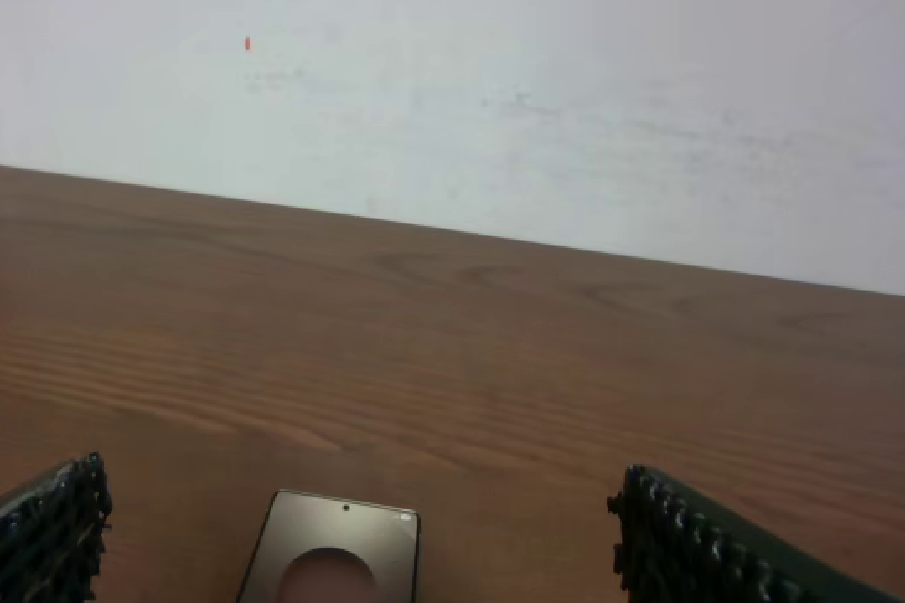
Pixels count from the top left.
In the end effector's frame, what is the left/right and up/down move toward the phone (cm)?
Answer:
left by 1.8 centimetres, then down by 14.8 centimetres
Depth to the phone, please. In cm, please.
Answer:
25.6 centimetres
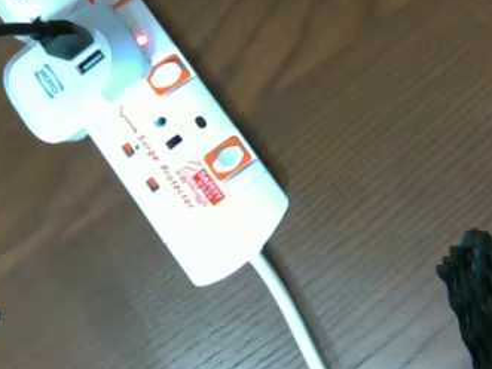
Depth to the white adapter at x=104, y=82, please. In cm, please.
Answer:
22.8 centimetres
